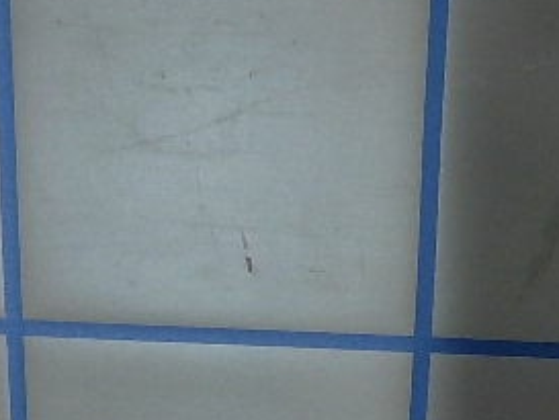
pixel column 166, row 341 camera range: 57.4 cm
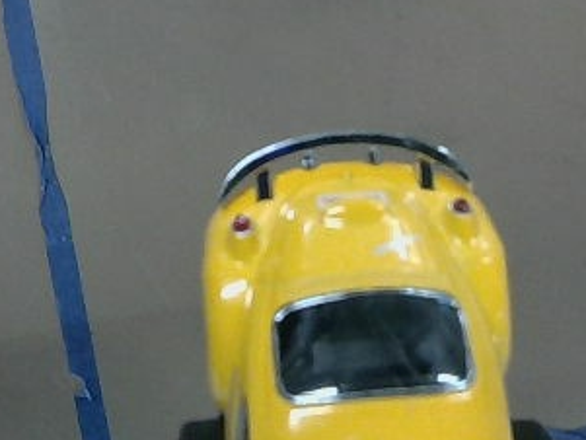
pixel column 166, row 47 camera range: 32.1 cm
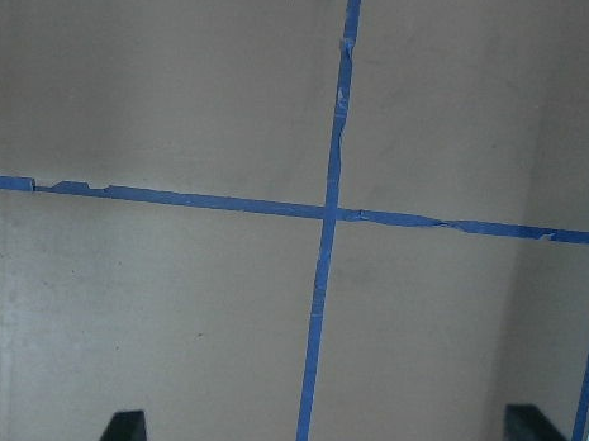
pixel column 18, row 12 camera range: 42.8 cm
